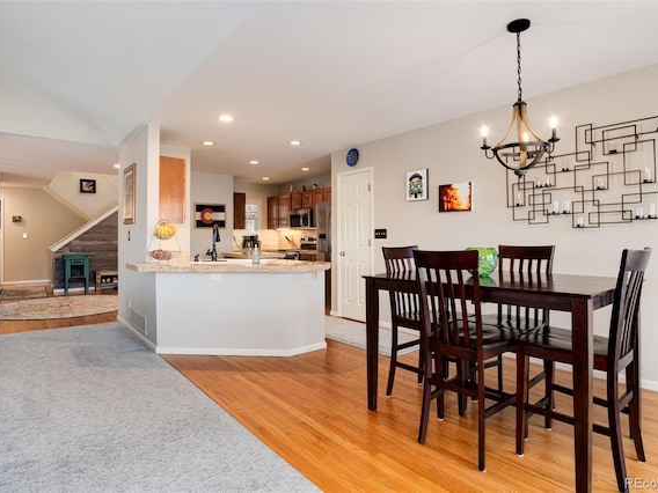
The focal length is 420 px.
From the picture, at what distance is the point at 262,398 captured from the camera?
9.39 ft

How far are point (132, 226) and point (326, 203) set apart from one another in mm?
3026

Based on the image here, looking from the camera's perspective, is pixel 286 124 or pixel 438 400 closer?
pixel 438 400

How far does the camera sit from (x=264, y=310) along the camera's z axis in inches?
154

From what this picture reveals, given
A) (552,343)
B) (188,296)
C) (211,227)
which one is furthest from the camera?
(211,227)

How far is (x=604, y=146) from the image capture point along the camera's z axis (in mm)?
3244

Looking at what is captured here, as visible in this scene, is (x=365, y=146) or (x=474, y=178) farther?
(x=365, y=146)

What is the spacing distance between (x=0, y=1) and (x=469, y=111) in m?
3.83

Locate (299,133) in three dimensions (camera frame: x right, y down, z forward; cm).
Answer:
(-33, -127, 477)

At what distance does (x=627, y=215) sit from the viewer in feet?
10.3

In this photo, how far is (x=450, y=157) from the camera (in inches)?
169

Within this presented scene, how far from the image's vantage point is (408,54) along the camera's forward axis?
280cm

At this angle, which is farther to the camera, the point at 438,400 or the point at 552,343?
the point at 438,400

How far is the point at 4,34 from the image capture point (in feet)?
11.6

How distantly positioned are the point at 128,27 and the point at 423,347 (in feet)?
9.54

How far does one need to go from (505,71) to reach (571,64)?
434 mm

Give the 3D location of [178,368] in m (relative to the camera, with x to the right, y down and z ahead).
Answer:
(-1.24, 1.01, 3.51)

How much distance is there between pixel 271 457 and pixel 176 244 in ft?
10.9

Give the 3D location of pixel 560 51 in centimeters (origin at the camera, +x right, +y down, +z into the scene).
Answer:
(152, -128, 278)

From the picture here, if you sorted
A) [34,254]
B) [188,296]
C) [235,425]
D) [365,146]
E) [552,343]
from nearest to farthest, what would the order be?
[552,343] < [235,425] < [188,296] < [365,146] < [34,254]

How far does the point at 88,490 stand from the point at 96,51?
122 inches

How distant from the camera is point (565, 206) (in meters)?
3.45

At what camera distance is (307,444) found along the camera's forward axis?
2.23 meters
